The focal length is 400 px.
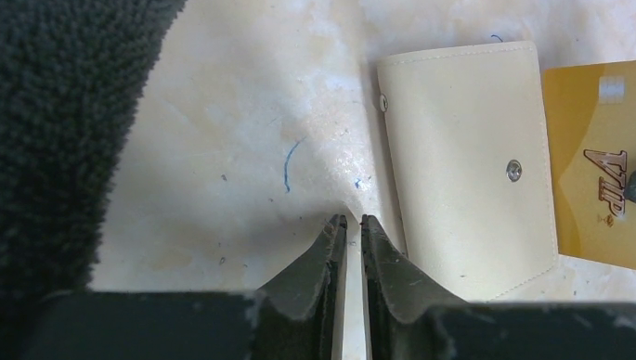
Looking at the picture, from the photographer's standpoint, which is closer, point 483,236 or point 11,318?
point 11,318

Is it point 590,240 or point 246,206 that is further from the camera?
point 590,240

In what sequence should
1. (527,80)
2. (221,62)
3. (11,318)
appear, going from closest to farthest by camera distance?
(11,318), (221,62), (527,80)

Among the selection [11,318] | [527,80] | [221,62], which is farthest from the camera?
[527,80]

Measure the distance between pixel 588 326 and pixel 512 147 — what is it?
0.465ft

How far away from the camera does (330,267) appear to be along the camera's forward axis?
0.349 feet

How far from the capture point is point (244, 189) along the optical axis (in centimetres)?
14.4

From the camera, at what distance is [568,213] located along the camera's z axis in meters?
0.17

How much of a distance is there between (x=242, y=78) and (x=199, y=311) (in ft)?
0.36

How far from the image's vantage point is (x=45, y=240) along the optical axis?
4.0 cm

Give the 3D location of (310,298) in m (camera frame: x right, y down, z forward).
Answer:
(-0.001, 0.024, 0.081)

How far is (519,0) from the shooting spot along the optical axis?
0.17 metres

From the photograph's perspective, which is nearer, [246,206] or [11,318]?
[11,318]

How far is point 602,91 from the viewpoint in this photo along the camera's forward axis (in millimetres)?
148

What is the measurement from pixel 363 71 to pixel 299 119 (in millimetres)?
31

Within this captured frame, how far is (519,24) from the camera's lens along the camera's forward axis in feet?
0.56

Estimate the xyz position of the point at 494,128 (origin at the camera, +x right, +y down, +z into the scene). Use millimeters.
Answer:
(71, -21, 154)

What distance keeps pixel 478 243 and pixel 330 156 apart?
2.71 inches

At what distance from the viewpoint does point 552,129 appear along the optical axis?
0.550 ft

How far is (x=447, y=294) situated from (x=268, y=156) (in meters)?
0.08

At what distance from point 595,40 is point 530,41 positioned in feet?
0.14

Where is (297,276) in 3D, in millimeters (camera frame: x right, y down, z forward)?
(-4, 22, 93)

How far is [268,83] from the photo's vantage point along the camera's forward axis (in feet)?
0.47
